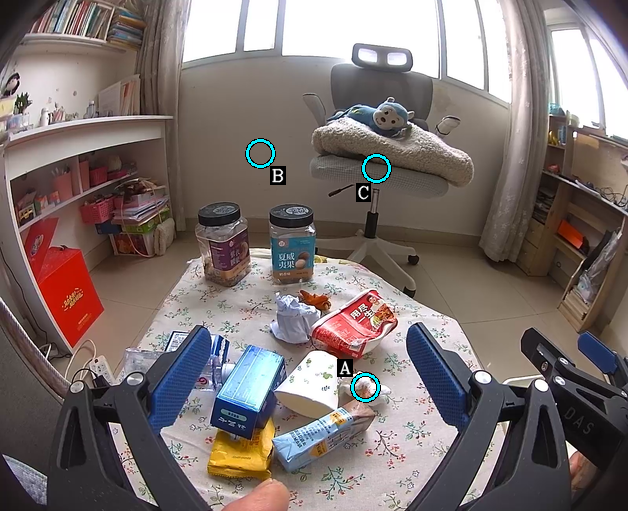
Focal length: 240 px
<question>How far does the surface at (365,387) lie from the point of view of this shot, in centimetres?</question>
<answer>From where the picture was taken, the surface at (365,387) is about 28.7 cm away.</answer>
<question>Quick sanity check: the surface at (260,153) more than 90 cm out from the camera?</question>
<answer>Yes.</answer>
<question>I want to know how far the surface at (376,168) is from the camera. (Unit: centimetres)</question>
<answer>In camera coordinates, the surface at (376,168) has a depth of 69.3 cm.</answer>
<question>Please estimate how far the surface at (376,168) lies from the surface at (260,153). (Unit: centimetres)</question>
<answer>Taking depth into account, the surface at (376,168) and the surface at (260,153) are 78.0 cm apart.</answer>
